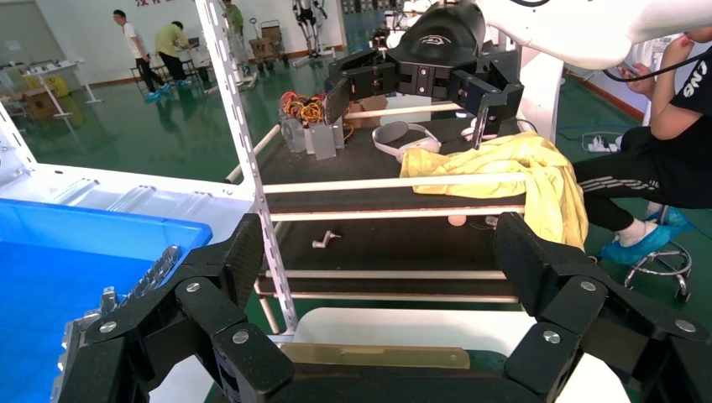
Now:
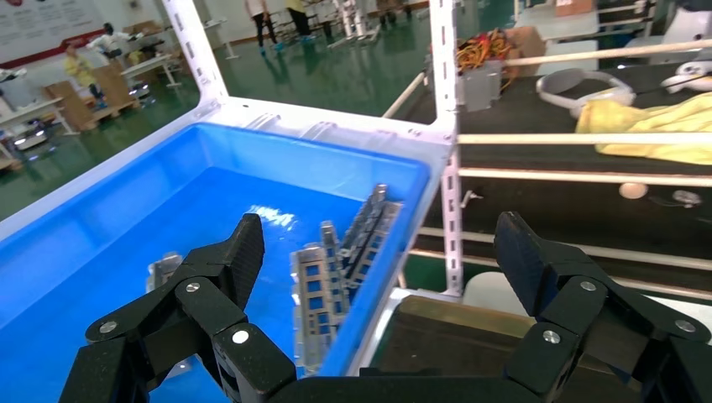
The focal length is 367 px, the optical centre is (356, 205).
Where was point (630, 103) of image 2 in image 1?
[438, 150]
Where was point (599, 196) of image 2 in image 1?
[434, 227]
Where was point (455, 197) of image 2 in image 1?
[273, 246]
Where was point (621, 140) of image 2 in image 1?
[425, 182]
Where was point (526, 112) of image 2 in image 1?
[364, 159]
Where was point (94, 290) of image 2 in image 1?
out of view
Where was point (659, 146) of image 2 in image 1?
[452, 185]
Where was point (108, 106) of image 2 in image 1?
out of view
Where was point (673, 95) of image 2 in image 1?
[468, 143]
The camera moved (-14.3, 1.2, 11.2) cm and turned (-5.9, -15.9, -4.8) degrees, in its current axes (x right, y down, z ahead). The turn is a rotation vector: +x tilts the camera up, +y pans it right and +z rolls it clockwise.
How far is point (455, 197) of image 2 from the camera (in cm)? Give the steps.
Same point in image 1: (273, 246)
Lens distortion: small
Corrected for the turn = (273, 246) rotated by (5.9, 15.9, 4.8) degrees = (375, 205)
Parallax in x = 375 - 455 = -80 px
Pixels from centre = 375 - 356 = 19 px
Depth = (focal length * move right - pixels from centre * move ahead) / parallax = (367 * (-14.3) - 19 * 11.2) / (-80) = (-5248.1 - 212.8) / (-80) = -5460.9 / (-80) = 68.3 cm
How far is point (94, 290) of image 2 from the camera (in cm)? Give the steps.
Same point in image 1: out of view, so can't triangulate
Depth by eye: about 38.3 cm
